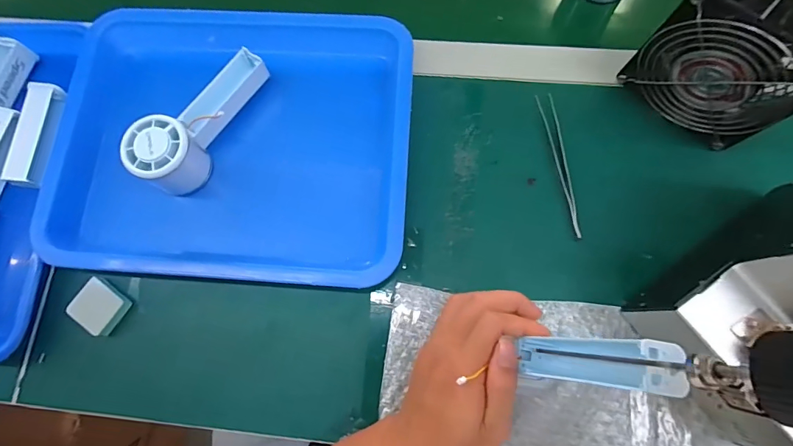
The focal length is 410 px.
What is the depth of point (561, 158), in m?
0.38
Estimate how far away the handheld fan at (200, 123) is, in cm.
38.0
